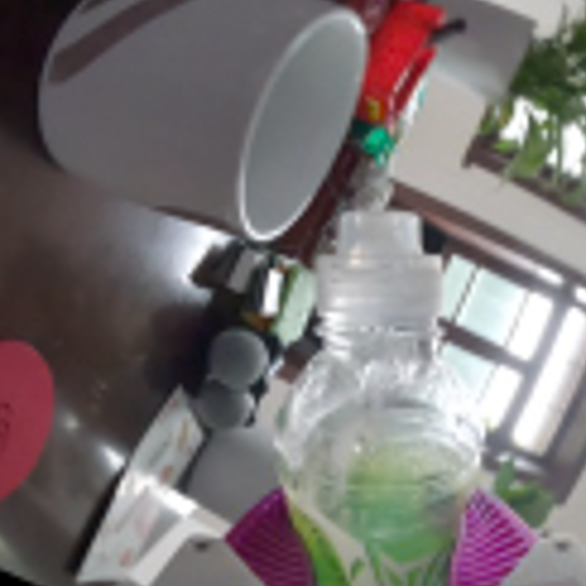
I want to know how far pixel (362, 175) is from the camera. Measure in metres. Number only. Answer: 0.483
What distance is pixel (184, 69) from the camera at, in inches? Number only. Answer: 3.9
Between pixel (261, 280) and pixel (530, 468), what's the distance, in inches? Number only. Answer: 142.5
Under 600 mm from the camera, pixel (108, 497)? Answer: Yes
